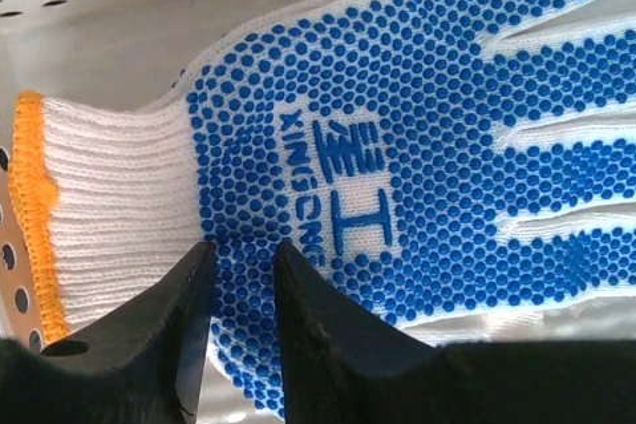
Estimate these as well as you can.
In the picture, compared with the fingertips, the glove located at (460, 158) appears higher.
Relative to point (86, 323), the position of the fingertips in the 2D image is higher.
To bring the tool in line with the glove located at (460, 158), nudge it right.
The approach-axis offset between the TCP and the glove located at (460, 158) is 2.1 cm.
